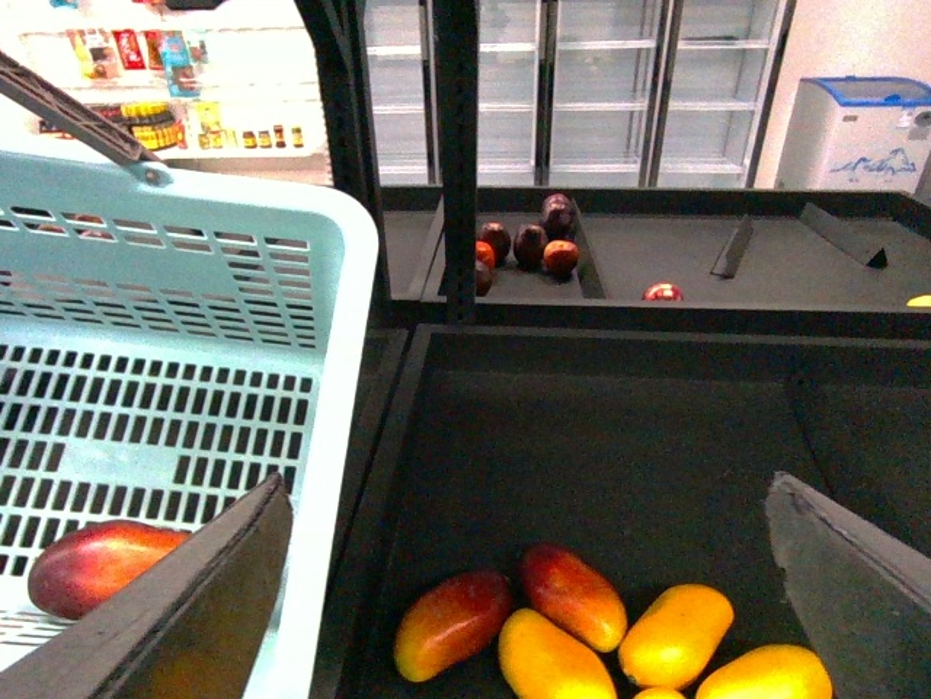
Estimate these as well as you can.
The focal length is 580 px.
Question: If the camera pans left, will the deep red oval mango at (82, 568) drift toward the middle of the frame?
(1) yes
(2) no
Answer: 1

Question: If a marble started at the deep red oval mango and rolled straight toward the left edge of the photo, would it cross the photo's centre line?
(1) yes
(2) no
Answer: 2

